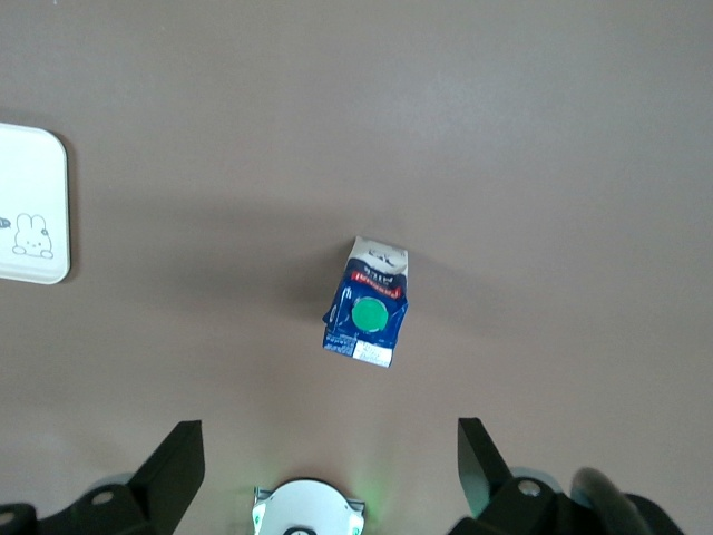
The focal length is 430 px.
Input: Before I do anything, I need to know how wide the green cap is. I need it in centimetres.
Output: 3.5 cm
